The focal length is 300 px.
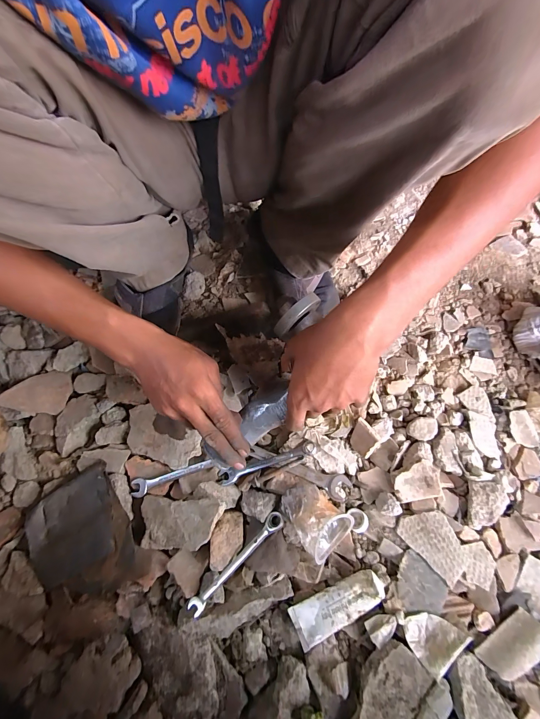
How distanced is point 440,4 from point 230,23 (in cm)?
12.9

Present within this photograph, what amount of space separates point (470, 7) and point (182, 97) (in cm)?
19.0

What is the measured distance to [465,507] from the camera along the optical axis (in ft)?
1.392

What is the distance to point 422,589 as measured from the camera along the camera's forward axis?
383 millimetres

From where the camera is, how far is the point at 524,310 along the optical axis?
489 mm

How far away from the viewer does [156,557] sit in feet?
1.325

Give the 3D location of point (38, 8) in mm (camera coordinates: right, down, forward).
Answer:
(-111, -169, 146)

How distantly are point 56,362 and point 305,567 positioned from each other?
0.472 m

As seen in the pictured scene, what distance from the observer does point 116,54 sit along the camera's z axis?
0.174 metres

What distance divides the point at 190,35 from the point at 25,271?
0.830ft

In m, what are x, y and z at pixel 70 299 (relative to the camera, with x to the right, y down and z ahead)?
(-0.208, -0.063, 0.318)

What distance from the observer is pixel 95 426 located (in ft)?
1.542

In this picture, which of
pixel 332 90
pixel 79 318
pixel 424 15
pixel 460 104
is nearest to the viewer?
pixel 424 15

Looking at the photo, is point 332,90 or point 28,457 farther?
point 28,457

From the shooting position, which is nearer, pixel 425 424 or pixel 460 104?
pixel 460 104

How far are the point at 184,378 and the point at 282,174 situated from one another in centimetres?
24.0

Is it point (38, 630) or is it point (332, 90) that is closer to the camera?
point (332, 90)

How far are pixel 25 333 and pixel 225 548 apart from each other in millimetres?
445

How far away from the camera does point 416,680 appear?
0.344m

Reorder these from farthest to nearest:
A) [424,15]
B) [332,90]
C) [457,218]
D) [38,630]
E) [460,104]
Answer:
[38,630] → [457,218] → [332,90] → [460,104] → [424,15]

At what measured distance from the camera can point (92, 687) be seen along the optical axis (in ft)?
1.097

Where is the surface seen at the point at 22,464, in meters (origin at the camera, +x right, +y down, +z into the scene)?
(-0.358, 0.153, 0.440)

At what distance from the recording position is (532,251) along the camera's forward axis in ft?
1.727
